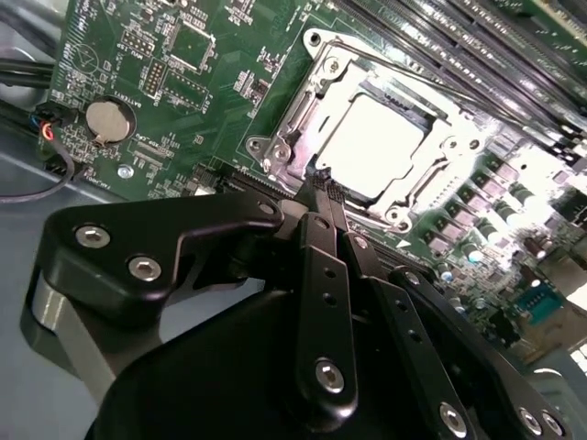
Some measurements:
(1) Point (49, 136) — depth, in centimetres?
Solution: Estimated at 16.0 centimetres.
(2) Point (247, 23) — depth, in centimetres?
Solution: Estimated at 15.4 centimetres.
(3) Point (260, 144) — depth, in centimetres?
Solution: Estimated at 18.1 centimetres.
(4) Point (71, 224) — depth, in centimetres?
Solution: Estimated at 7.3 centimetres.
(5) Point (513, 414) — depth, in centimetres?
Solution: Estimated at 7.8 centimetres.
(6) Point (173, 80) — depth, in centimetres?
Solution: Estimated at 16.6 centimetres.
